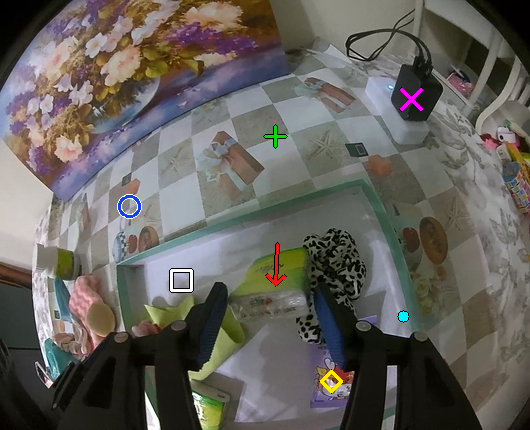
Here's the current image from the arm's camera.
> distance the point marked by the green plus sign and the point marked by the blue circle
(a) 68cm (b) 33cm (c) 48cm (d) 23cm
(d)
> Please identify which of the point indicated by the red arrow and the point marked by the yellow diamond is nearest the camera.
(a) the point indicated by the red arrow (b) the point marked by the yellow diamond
(a)
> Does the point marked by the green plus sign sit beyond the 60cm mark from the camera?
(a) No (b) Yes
(a)
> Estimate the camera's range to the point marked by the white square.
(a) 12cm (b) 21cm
(b)
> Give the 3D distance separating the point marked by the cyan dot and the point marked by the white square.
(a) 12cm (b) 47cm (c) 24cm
(c)
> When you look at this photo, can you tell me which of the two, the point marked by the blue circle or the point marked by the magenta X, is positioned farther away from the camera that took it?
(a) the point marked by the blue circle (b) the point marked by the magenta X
(a)
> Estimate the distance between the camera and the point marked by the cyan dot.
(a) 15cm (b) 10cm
(a)
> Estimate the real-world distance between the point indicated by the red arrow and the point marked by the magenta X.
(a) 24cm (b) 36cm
(a)
